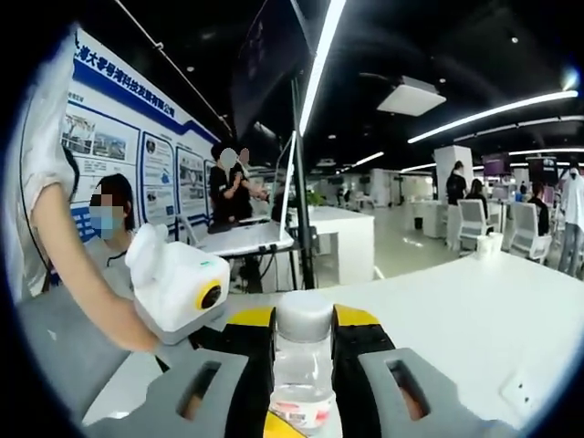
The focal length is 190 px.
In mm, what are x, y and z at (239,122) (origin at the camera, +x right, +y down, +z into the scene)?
(-247, -398, 665)

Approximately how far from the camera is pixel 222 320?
154 mm

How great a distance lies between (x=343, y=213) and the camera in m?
2.28

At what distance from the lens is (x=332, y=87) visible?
8.265 feet

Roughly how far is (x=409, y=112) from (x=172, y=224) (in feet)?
13.59

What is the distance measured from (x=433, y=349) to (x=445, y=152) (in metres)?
5.36

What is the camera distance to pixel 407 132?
3.90 metres

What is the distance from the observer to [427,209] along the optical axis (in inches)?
137.67

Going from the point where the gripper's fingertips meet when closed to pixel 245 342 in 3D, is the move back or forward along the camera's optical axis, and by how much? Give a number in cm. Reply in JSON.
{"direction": "back", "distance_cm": 5.9}

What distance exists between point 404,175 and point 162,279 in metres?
5.38

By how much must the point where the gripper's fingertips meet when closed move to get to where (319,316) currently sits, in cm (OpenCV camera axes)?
(-0.1, -0.4, -3.0)

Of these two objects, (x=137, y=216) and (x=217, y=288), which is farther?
(x=137, y=216)

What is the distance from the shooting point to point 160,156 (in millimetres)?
1784

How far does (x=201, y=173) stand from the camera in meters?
3.00

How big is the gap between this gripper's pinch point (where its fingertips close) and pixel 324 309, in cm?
2.8

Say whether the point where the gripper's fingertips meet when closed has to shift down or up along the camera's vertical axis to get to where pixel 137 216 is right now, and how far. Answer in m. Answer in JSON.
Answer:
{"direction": "up", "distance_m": 0.114}

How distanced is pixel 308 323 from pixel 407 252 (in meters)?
3.30

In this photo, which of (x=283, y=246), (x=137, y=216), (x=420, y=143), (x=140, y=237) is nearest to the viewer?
(x=140, y=237)

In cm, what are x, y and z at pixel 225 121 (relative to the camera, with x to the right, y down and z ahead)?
(-163.1, -217.4, 351.1)

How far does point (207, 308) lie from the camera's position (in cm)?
12.0

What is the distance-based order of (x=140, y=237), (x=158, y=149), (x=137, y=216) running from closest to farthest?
(x=140, y=237) → (x=137, y=216) → (x=158, y=149)

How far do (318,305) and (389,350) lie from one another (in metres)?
0.05

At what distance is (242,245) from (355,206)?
462.1 cm

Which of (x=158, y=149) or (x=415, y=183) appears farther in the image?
(x=415, y=183)

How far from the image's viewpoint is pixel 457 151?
133.91 inches

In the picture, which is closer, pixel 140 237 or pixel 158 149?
pixel 140 237

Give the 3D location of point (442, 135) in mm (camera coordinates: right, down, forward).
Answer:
(3646, -2264, 3631)
